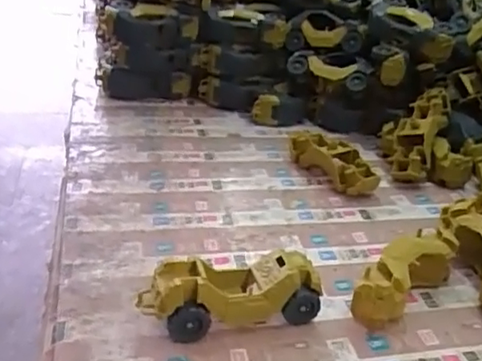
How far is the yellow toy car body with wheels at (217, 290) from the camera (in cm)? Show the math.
Endpoints: (135, 303), (322, 288)
Physical size ≈ 17.9 cm
Apparent size = √((322 − 135)² + (303 − 288)²) = 188 px
Focal length ≈ 600 px
Depth = focal length × physical size ÷ apparent size = 600 × 17.9 ÷ 188 = 57.1 cm
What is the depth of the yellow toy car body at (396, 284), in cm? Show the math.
Endpoints: (353, 316), (446, 243)
Physical size ≈ 12.3 cm
Apparent size = √((446 − 353)² + (316 − 243)²) = 118 px
Depth = focal length × physical size ÷ apparent size = 600 × 12.3 ÷ 118 = 62.5 cm
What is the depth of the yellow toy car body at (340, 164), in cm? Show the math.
Endpoints: (291, 132), (376, 188)
Physical size ≈ 15.1 cm
Apparent size = √((376 − 291)² + (188 − 132)²) = 102 px
Depth = focal length × physical size ÷ apparent size = 600 × 15.1 ÷ 102 = 88.8 cm
